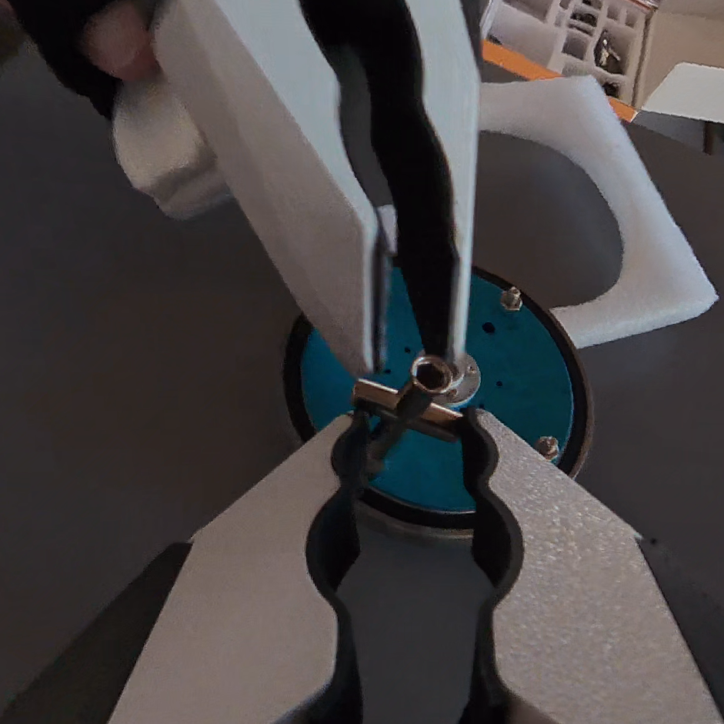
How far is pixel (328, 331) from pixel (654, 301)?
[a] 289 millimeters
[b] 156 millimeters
[b] 156 millimeters
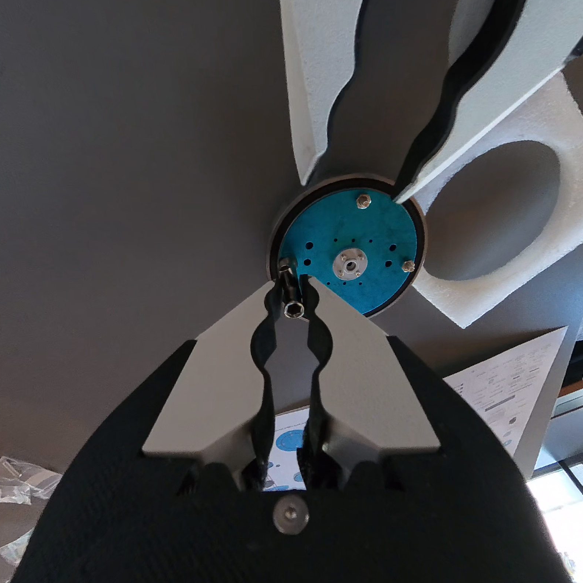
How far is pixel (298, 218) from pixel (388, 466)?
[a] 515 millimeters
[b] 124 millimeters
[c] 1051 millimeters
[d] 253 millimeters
[b] 124 millimeters
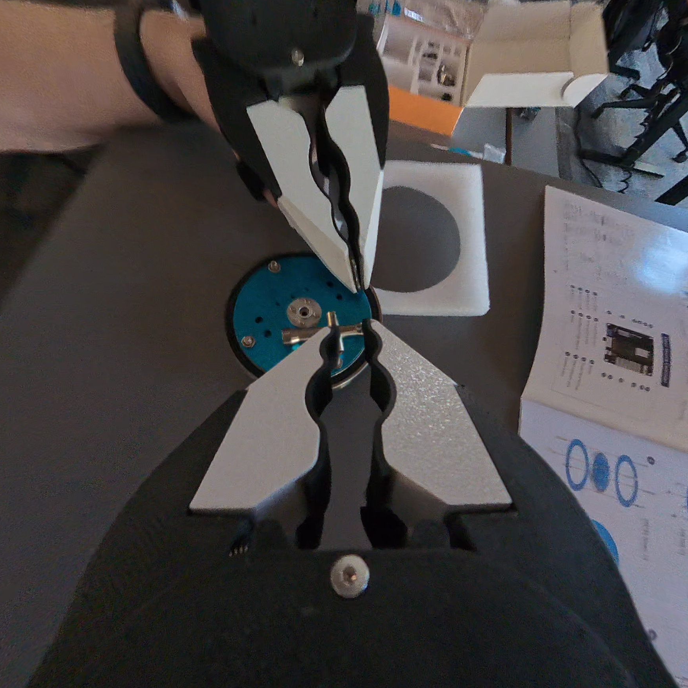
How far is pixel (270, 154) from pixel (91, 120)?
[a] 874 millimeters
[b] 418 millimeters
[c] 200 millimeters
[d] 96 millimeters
[c] 200 millimeters
